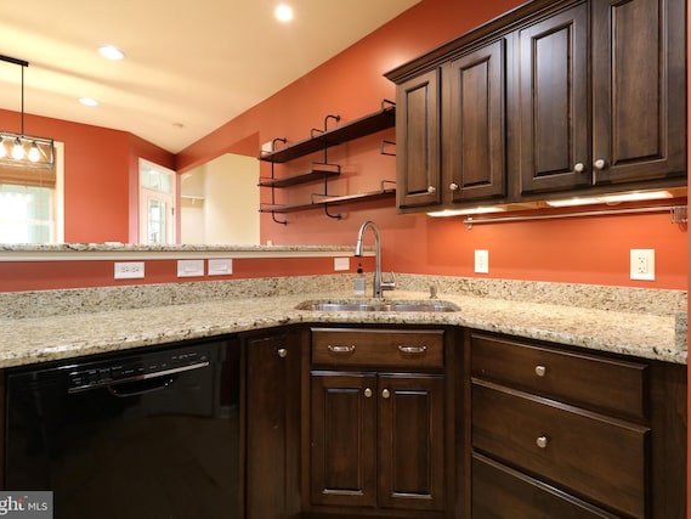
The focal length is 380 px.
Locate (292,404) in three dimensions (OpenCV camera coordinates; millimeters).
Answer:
(-224, 611, 1624)

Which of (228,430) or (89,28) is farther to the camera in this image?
(89,28)

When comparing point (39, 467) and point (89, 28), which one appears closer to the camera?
point (39, 467)

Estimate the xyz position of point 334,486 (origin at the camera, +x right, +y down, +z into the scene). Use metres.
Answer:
(-0.04, 0.97, 1.63)

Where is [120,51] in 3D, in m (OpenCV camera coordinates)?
(-1.80, -1.67, 3.13)

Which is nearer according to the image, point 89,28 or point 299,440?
point 299,440

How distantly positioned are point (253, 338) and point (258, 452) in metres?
0.45

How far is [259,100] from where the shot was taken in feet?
13.3

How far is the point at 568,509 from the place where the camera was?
118cm

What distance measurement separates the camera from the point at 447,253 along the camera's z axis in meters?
2.29

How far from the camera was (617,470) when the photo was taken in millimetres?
1079

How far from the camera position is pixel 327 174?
301 centimetres

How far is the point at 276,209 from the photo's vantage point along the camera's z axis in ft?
11.5

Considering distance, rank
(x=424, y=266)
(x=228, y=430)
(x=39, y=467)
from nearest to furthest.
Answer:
(x=39, y=467), (x=228, y=430), (x=424, y=266)

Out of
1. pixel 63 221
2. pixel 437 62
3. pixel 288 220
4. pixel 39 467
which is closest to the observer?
pixel 39 467

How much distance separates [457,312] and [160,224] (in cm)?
559

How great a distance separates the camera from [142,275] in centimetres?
182

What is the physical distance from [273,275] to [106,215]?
384cm

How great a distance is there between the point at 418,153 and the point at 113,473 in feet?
5.98

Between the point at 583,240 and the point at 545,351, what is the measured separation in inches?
28.4

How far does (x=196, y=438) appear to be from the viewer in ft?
4.52

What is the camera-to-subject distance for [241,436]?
1481 millimetres

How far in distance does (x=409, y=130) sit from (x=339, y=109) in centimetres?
117
